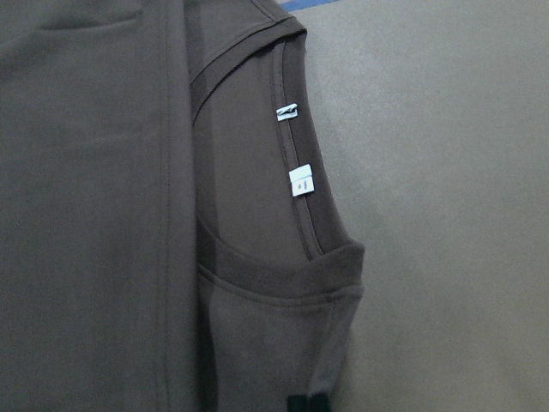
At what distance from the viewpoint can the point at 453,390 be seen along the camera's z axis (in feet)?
0.604

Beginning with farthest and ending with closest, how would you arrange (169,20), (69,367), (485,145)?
(169,20) > (485,145) > (69,367)

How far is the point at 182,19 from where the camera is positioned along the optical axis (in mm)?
298

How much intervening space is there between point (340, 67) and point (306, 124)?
0.051 metres

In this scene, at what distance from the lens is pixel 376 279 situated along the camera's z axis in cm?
20.8

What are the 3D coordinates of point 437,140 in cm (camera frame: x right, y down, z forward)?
(9.6, -3.8, 23.7)

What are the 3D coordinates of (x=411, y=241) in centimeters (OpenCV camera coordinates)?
(7.3, 2.0, 21.4)

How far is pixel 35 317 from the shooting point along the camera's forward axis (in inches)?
8.60

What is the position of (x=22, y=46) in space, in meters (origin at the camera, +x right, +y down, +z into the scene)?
(-0.196, -0.122, 0.305)

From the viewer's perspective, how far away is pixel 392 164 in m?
0.233

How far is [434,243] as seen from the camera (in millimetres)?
212

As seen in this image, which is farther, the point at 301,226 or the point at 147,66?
the point at 147,66

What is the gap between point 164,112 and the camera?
26.5 centimetres

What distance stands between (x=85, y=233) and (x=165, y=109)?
9.5cm

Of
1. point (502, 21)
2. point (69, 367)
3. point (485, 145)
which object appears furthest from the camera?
point (502, 21)

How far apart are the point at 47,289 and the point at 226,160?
126mm

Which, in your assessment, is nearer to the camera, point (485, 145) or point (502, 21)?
point (485, 145)

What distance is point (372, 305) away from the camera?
0.203 metres

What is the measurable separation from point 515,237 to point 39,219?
0.899 feet

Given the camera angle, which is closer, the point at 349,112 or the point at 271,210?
the point at 271,210

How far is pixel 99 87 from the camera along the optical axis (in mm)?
280

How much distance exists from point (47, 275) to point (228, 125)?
139mm

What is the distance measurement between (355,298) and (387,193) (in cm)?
6.4
